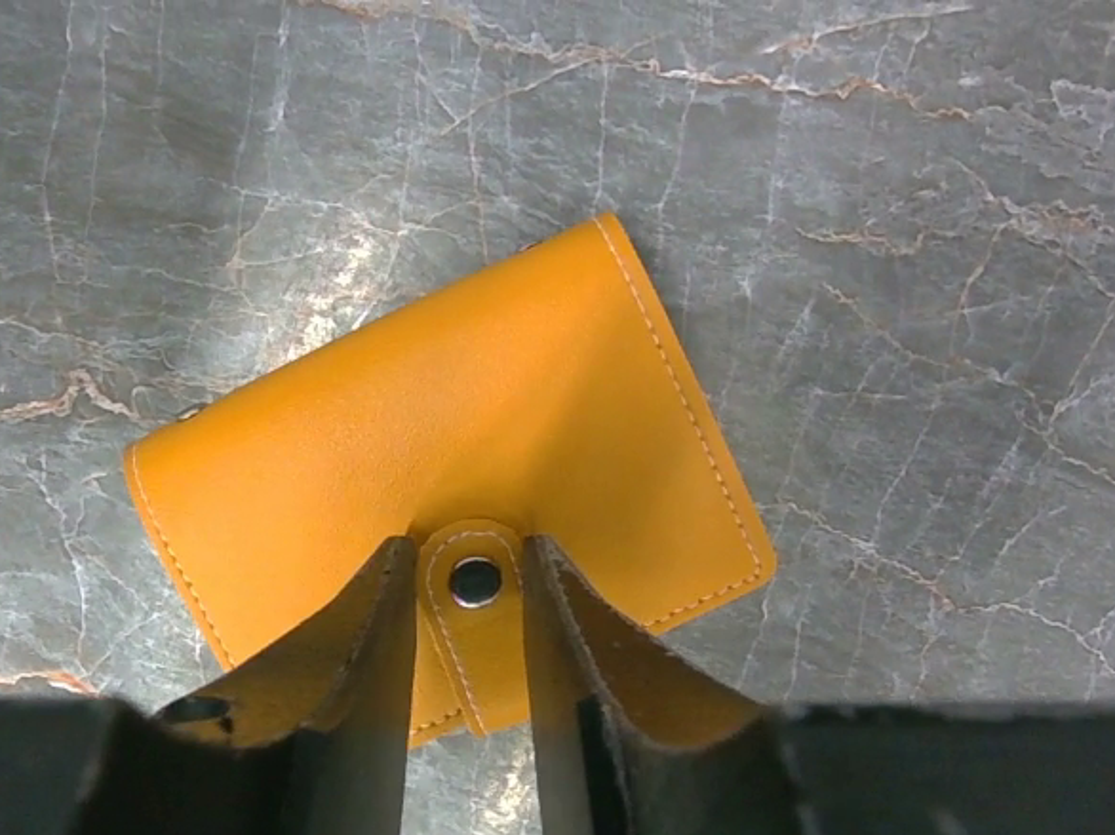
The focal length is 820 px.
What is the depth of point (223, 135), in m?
0.16
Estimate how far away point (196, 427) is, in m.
0.15
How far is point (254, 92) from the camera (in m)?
0.16
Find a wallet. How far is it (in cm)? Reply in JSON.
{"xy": [495, 419], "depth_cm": 14.8}
